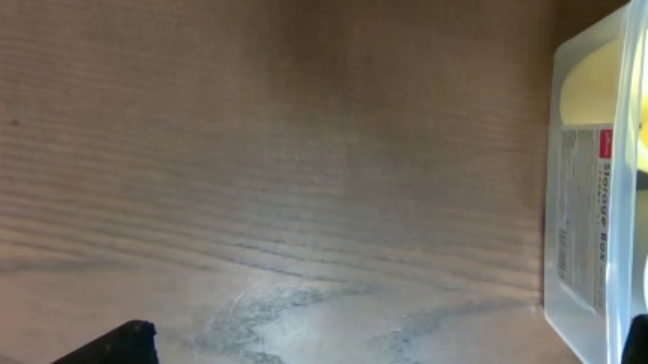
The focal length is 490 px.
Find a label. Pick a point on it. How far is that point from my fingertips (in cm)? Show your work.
Where the fingertips would meet: pixel (376, 344), depth ≈ 9.5 cm
Label: pixel (582, 161), depth ≈ 22.6 cm
Ahead = object depth - fingertip depth = 22.6 - 9.5 = 13.1 cm
Right of the fingertips ≈ 9.4 cm
Down from the fingertips ≈ -3.8 cm
Straight-line distance = sqrt(ahead^2 + right^2 + down^2) = sqrt(13.1^2 + 9.4^2 + (-3.8)^2) = 16.6 cm
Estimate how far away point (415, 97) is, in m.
0.270
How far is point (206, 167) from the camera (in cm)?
26.3
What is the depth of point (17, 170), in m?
0.254
